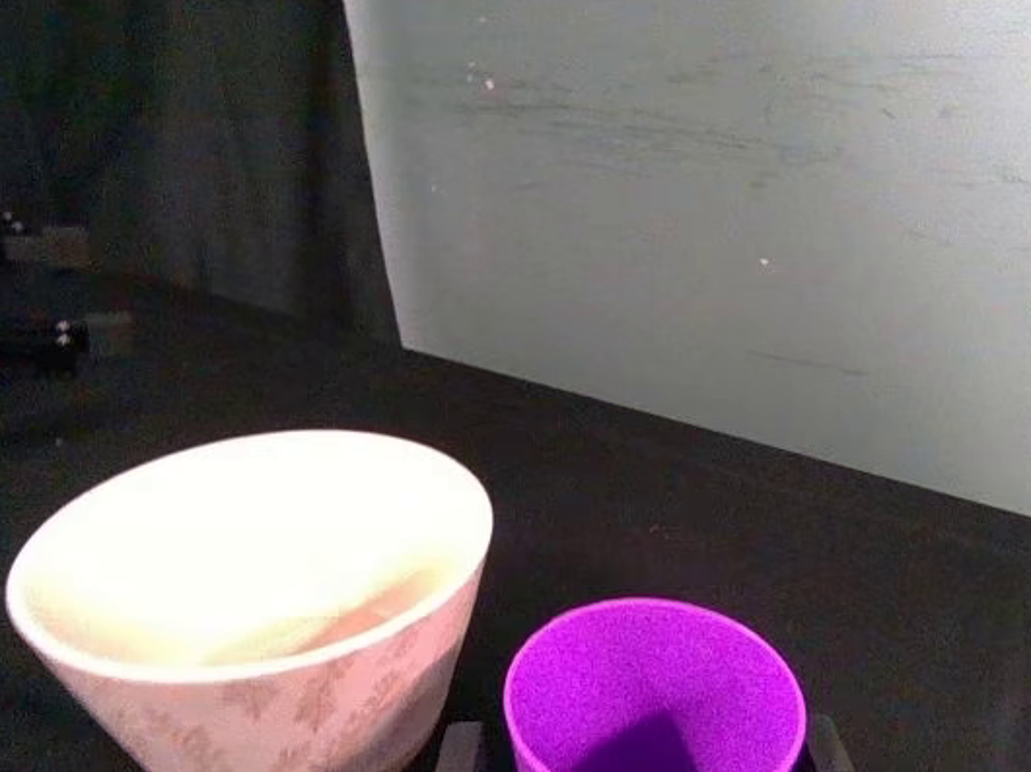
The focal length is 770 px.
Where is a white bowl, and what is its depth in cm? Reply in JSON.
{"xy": [251, 601], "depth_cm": 28.9}
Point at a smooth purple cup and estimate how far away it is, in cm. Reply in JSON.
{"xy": [640, 699], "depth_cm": 16.2}
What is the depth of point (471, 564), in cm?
22.5
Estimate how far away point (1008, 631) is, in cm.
31.6
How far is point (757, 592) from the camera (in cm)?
33.7
